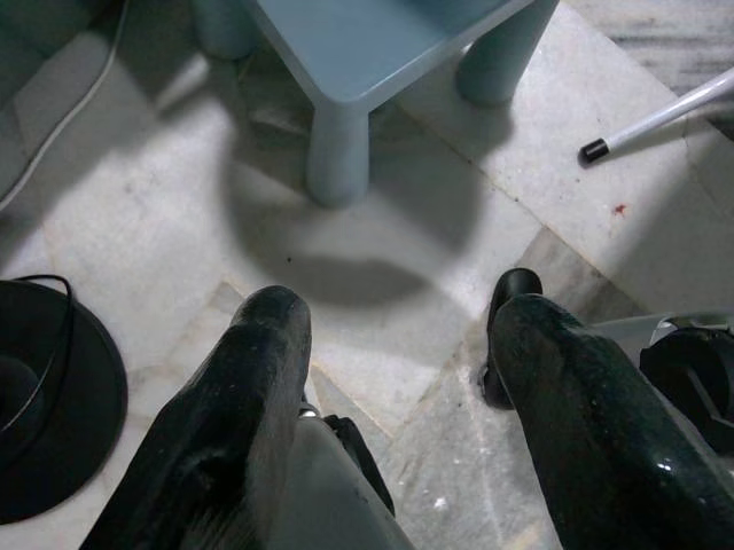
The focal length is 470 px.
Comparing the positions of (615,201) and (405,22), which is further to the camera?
(615,201)

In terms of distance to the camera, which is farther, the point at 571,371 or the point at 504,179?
the point at 504,179

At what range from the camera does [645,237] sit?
2.253 ft

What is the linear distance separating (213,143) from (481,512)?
640 mm

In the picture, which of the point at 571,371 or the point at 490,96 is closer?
the point at 571,371

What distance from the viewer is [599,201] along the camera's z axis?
0.684 m

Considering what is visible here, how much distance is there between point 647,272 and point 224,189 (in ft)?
2.076

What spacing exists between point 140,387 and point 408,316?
0.378m

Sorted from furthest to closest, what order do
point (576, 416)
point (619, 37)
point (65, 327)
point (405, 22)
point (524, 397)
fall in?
point (619, 37) → point (65, 327) → point (405, 22) → point (524, 397) → point (576, 416)

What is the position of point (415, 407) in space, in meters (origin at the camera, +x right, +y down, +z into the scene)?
(0.061, 0.181, 0.642)

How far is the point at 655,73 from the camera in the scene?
0.703m

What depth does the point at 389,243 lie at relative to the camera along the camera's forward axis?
2.154 ft

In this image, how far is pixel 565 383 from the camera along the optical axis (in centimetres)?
7.0

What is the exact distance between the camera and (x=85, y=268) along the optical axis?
62.2 centimetres

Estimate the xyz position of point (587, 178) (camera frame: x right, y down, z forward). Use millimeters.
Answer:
(322, -148, 684)

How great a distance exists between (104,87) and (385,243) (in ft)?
1.469

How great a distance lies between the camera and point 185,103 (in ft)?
2.137

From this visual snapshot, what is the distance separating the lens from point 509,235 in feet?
2.199

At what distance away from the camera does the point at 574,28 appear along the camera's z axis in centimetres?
69.6

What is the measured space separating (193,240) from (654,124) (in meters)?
0.665

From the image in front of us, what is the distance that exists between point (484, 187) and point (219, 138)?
15.24 inches

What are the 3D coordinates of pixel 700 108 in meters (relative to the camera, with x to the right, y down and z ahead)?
(0.508, -0.263, 0.706)

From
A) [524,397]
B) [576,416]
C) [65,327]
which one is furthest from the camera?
[65,327]
